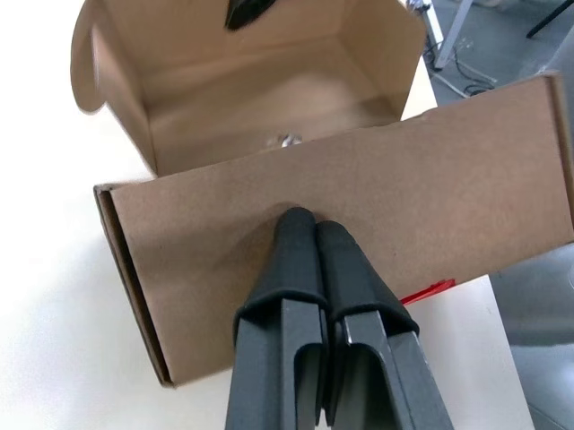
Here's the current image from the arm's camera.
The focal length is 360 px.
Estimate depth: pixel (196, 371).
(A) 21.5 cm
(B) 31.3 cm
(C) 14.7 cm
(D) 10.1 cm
D
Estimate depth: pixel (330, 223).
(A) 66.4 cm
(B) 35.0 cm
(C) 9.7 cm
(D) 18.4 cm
C
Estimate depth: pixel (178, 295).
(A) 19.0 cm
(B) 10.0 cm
B
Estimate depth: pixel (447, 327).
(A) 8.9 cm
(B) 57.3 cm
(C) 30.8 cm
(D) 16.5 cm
D
